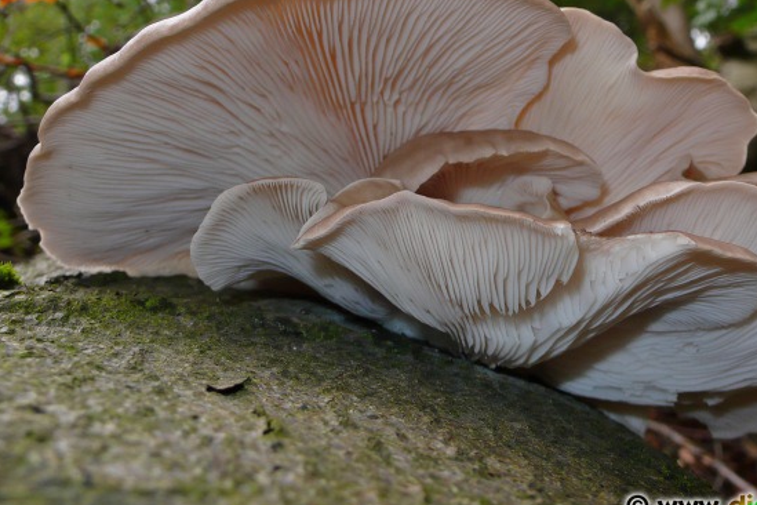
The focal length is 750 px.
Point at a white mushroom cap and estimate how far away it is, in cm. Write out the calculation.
Location: (276, 100)
Endpoints: (19, 199), (545, 0)
Apparent span = sqrt((545 - 19)**2 + (199 - 0)**2) = 562 px
Physical span ~ 12.5 cm
Depth = focal length * physical span / apparent span = 750 * 12.5 / 562 = 16.7 cm
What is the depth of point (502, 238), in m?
0.15
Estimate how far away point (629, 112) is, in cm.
18.9
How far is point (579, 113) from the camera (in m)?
0.19
